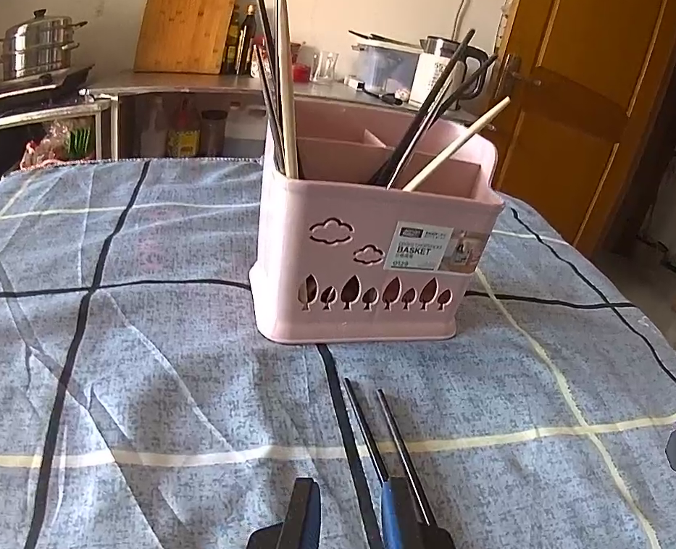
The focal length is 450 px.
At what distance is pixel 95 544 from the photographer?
14.5cm

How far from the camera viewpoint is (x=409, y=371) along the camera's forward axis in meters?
0.279

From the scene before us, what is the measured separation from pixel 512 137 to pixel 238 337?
146.6cm

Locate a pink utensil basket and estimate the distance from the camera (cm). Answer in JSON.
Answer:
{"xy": [360, 274], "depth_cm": 27.9}

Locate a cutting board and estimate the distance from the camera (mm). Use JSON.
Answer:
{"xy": [189, 17], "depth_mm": 1295}

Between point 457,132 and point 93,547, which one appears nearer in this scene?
point 93,547

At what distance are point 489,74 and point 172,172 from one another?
4.127 ft

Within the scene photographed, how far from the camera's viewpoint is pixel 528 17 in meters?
1.220

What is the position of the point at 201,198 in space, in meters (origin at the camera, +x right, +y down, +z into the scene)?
(-0.144, -0.086, 0.457)

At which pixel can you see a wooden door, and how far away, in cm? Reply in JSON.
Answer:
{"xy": [585, 36], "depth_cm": 126.5}

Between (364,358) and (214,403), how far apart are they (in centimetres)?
10.0

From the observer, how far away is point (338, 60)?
154.3 centimetres

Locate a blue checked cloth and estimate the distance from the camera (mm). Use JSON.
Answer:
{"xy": [69, 376], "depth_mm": 224}

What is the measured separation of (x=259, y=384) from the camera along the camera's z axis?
24.6cm

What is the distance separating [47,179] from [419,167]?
46.6cm

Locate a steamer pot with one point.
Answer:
(38,46)

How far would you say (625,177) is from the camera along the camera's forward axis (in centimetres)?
164.1

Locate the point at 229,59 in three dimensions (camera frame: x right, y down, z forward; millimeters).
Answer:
(-378, -781, 1419)

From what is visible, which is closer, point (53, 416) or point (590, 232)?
point (53, 416)

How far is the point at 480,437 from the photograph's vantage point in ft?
0.790

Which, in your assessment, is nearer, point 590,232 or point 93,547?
point 93,547

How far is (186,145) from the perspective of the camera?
1.465 meters
